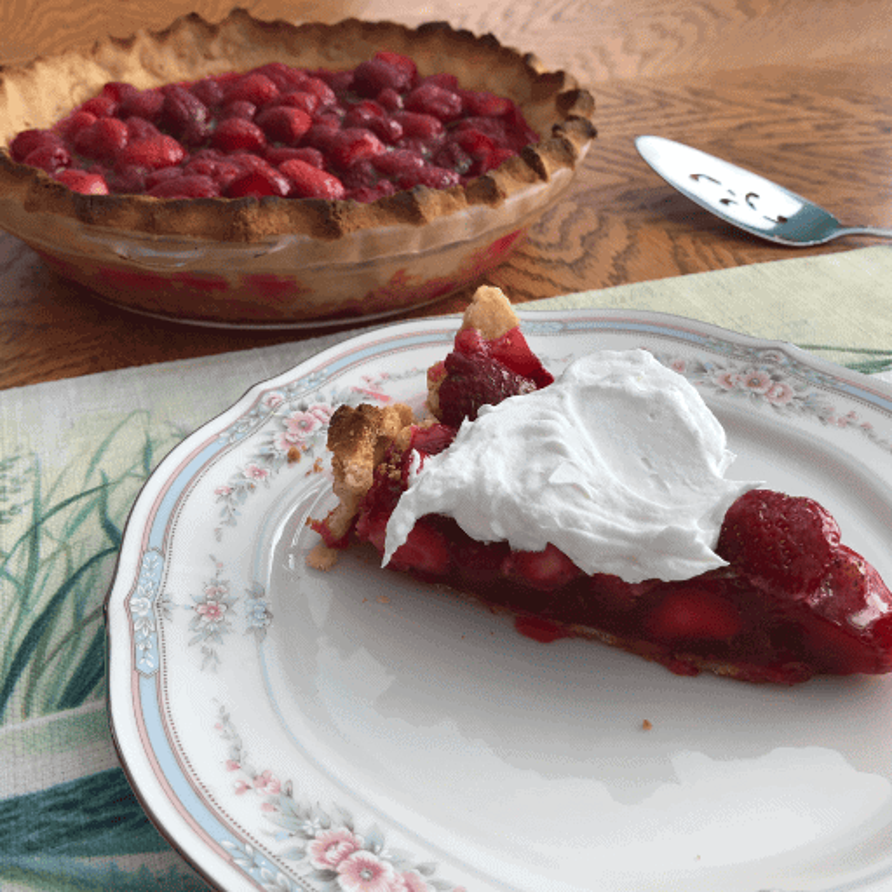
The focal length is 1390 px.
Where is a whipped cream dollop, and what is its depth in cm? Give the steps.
Pixel: (589, 473)
Edge pixels: (412, 479), (756, 483)
Span in pixels = √((756 − 412)² + (483 − 479)²) = 344 px
Physical span ≈ 8.4 cm
Distance from the camera = focal length × physical span / span in pixels = 1390 × 8.4 / 344 = 33.9 cm
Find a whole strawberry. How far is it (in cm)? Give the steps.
Pixel: (779, 540)
Edge pixels: (722, 525), (831, 554)
Span in pixels = √((831 − 722)² + (554 − 525)²) = 113 px
Physical span ≈ 2.7 cm
Distance from the camera = focal length × physical span / span in pixels = 1390 × 2.7 / 113 = 33.2 cm
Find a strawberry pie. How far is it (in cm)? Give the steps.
Pixel: (281, 135)
Edge pixels: (9, 145), (527, 124)
Span in pixels = √((527 − 9)² + (145 − 124)²) = 518 px
Physical span ≈ 18.9 cm
Distance from the camera = focal length × physical span / span in pixels = 1390 × 18.9 / 518 = 50.7 cm
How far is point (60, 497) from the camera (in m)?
0.388
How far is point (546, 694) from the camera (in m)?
0.331
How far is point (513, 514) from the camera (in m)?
0.332
